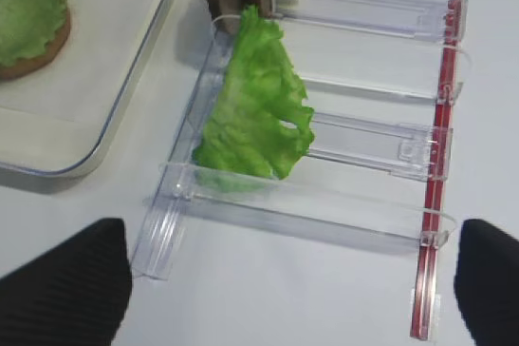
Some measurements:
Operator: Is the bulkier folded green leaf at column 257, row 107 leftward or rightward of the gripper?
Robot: Left.
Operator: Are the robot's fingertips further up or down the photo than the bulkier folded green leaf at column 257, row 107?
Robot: Down.
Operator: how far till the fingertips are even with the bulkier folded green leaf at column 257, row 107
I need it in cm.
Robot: 15.8 centimetres.
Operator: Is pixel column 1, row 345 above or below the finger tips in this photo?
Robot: Below.
